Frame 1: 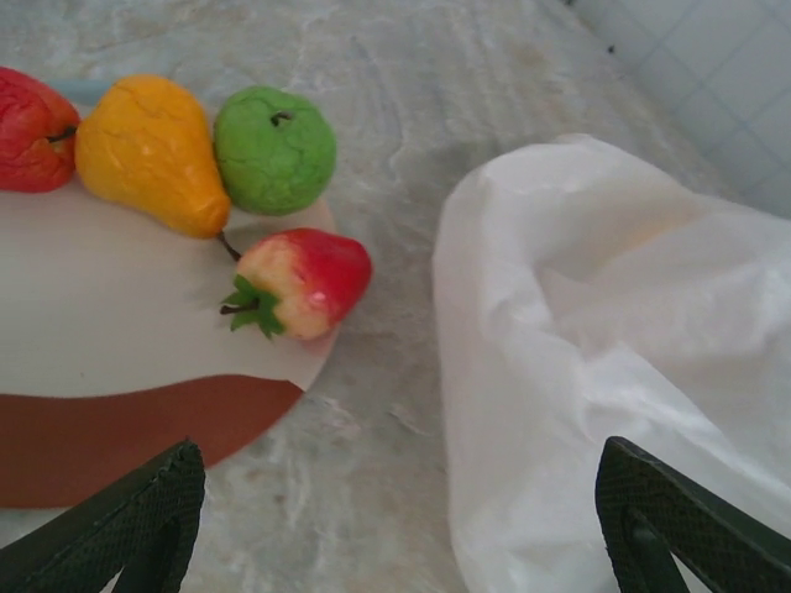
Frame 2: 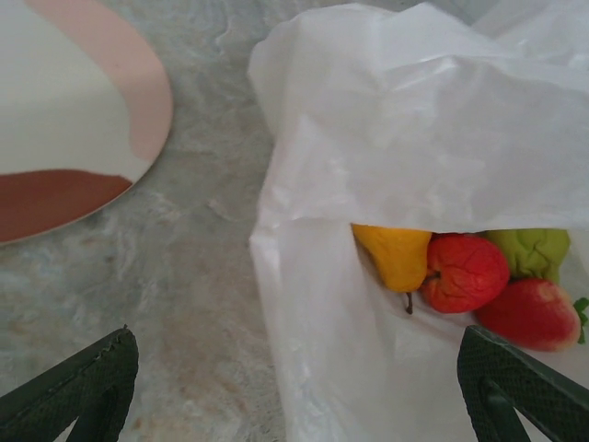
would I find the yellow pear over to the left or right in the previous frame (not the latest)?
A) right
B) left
B) left

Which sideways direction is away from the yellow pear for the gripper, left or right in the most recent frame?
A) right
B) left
B) left

